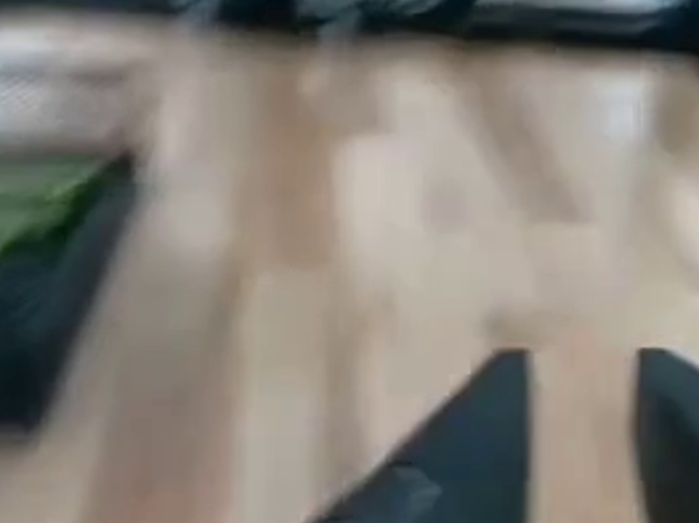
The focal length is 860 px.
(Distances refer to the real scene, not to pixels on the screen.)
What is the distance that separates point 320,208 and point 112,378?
0.155 m

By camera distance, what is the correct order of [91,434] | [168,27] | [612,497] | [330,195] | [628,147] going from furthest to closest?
[168,27] → [628,147] → [330,195] → [91,434] → [612,497]

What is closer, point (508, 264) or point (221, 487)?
point (221, 487)

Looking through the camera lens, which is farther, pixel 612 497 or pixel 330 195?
pixel 330 195

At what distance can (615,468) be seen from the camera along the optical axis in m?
0.304

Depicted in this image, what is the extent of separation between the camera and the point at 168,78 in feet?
1.981

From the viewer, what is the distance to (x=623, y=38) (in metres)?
0.725

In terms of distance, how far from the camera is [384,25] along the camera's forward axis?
71.3 centimetres

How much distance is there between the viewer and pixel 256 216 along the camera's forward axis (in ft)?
1.474

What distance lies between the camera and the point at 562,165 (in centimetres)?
52.1

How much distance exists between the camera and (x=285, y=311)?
38.0 cm

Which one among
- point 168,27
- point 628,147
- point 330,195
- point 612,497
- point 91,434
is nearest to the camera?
point 612,497

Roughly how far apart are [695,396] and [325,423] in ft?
0.807

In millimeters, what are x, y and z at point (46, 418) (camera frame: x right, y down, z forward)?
(-102, 54, 323)

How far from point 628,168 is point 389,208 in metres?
0.166

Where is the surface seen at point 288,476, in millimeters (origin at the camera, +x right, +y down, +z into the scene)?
(-19, 73, 301)

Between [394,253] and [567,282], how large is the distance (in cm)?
8.5

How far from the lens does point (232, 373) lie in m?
0.347

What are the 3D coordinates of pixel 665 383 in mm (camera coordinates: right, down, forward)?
(34, 13, 89)

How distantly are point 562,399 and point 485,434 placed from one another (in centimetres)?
27.0

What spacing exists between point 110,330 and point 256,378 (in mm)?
65

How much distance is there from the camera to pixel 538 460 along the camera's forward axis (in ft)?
1.006

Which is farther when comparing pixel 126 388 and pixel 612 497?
pixel 126 388
